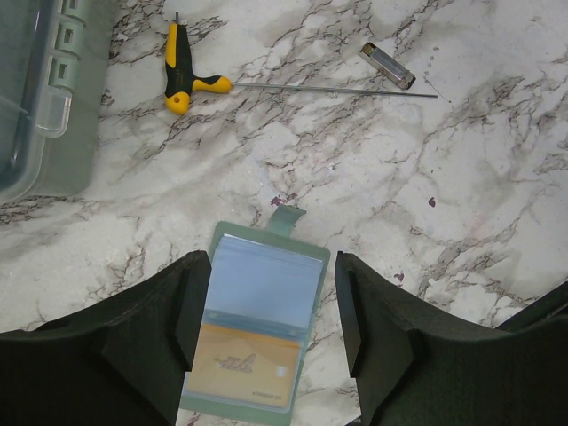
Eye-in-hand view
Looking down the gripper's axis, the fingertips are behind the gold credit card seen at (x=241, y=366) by 0.4 in.
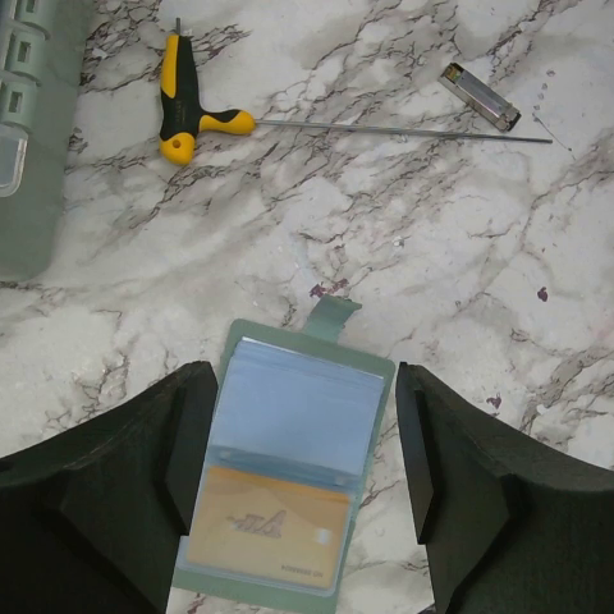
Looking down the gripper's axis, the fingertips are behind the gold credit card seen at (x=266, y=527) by 0.4 in.
